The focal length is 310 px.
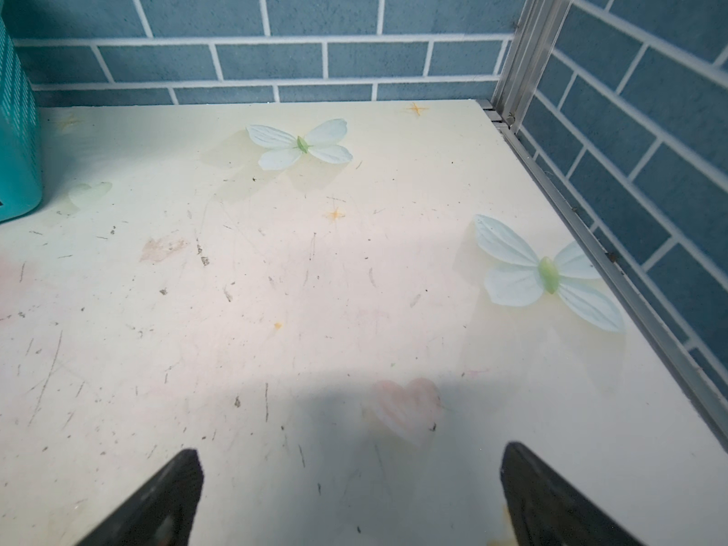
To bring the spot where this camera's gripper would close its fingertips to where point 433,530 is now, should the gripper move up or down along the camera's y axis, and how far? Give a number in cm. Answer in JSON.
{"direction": "down", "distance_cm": 4.9}

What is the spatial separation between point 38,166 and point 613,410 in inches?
17.47

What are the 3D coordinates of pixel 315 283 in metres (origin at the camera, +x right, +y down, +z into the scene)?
(-0.033, 0.008, 0.206)

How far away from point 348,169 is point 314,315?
0.153 meters

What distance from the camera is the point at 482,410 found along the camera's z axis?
162mm

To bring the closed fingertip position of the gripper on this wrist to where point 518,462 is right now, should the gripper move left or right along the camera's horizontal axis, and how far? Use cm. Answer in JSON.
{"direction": "right", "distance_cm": 4.8}

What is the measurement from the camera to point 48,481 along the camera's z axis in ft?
0.423

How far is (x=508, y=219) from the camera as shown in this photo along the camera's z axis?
25.9 cm

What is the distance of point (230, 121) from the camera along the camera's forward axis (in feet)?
1.092

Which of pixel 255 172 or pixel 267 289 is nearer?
pixel 267 289

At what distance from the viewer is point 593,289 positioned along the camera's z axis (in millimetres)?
220

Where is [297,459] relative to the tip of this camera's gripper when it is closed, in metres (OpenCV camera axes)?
(-0.026, 0.029, 0.050)

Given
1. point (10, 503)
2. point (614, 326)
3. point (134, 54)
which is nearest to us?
point (10, 503)

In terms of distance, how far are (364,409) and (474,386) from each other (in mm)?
62

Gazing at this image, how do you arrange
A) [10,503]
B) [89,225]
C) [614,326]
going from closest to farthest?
[10,503] → [614,326] → [89,225]

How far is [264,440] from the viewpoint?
14.6 centimetres

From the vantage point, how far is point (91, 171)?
0.874 feet

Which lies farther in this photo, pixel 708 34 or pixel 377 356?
pixel 708 34

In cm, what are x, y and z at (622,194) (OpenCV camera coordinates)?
(23.5, -6.7, 29.9)

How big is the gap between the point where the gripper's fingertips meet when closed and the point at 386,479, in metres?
0.061

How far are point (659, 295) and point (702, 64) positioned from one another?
6.28 inches

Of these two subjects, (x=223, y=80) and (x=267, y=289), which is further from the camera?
(x=223, y=80)

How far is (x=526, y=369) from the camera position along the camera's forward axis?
0.179m

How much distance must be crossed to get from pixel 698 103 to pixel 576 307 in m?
0.175

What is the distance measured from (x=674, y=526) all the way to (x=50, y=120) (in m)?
0.562

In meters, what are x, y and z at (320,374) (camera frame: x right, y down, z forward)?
(-0.024, 0.053, 0.168)

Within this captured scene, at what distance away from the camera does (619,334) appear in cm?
20.0
